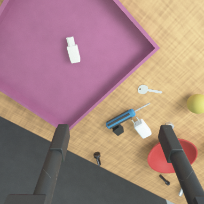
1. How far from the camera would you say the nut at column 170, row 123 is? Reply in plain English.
The nut at column 170, row 123 appears at a camera distance of 0.415 m.
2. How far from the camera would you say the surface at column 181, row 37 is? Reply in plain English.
The surface at column 181, row 37 appears at a camera distance of 0.323 m.
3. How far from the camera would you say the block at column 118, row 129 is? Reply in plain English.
The block at column 118, row 129 appears at a camera distance of 0.411 m.
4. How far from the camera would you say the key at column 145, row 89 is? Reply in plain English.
The key at column 145, row 89 appears at a camera distance of 0.375 m.
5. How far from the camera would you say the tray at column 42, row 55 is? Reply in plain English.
The tray at column 42, row 55 appears at a camera distance of 0.338 m.
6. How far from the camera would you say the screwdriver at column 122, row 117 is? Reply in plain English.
The screwdriver at column 122, row 117 appears at a camera distance of 0.393 m.
